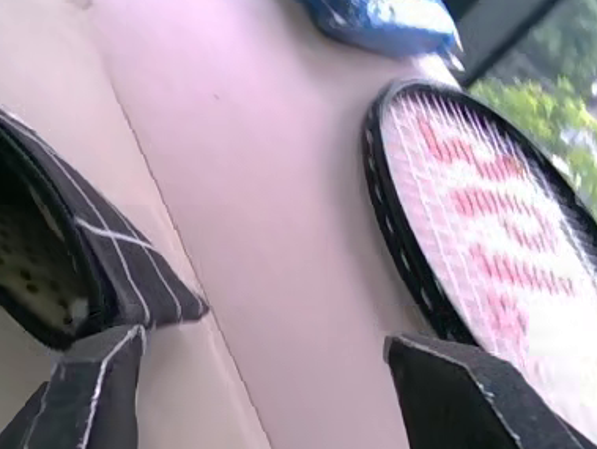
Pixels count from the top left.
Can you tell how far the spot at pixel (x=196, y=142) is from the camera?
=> 35.3 cm
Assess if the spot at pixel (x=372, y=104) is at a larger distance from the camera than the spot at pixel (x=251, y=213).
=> yep
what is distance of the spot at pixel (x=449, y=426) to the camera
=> 8.2 cm
